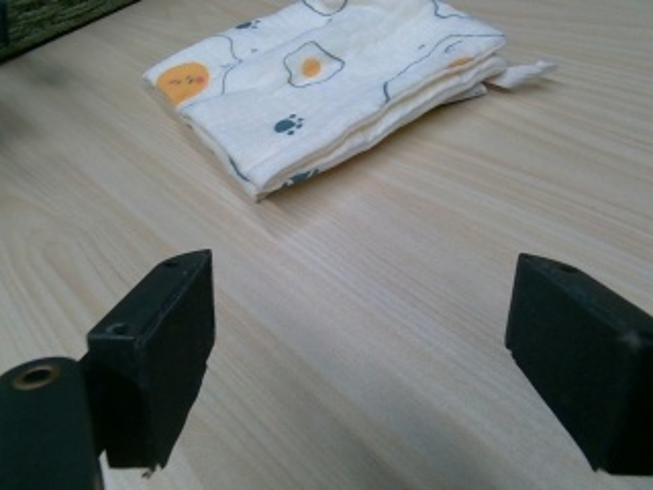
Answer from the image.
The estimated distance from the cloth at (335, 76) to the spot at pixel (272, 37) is 6.3 cm.
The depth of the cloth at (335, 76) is 22.8 cm.
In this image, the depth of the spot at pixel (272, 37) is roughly 26.3 cm.
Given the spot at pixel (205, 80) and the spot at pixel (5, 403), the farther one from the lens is the spot at pixel (205, 80).
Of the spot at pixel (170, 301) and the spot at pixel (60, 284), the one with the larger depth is the spot at pixel (60, 284).
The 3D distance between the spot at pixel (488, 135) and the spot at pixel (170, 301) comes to 17.6 cm.
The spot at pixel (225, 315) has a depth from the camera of 16.1 cm.
